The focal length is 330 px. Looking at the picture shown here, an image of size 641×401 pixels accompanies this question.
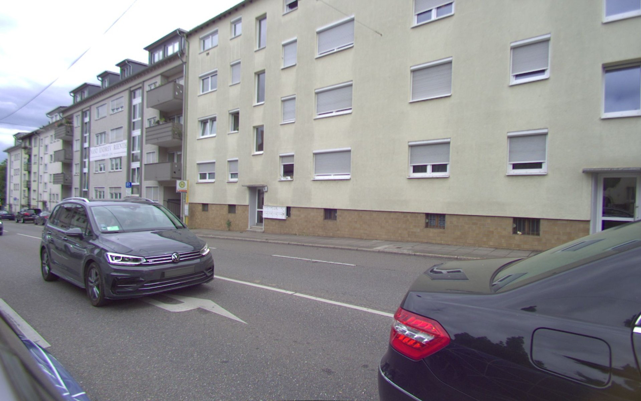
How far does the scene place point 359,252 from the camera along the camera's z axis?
11.8 m

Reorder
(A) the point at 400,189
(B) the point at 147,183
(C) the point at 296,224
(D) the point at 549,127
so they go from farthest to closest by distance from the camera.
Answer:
(B) the point at 147,183 > (C) the point at 296,224 > (A) the point at 400,189 > (D) the point at 549,127

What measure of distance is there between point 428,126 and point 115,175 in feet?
98.5

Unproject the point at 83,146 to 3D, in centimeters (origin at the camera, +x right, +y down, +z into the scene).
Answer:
(-2640, -581, 3795)

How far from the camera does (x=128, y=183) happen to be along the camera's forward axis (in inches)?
1011

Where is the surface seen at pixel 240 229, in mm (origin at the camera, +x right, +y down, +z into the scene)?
(-4479, 1714, 19774)

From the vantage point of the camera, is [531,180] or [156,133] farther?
[156,133]

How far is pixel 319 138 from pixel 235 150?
21.3 feet

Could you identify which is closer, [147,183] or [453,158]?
[453,158]

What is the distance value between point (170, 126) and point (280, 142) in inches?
406

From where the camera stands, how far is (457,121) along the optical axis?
12009 mm

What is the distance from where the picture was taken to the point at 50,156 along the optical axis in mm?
46433

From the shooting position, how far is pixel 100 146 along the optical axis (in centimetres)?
3479

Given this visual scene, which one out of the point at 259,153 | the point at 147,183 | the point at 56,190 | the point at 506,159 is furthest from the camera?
the point at 56,190

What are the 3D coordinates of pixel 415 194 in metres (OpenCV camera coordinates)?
(3.87, -0.18, 12.94)

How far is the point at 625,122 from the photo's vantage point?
9.20m

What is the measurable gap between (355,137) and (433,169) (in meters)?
3.71

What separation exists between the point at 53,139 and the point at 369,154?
50.3 meters

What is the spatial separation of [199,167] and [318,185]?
10.6 metres

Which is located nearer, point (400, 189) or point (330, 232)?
point (400, 189)

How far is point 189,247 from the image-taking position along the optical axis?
5504 millimetres

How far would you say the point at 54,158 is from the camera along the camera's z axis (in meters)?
41.3

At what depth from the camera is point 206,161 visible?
2199cm
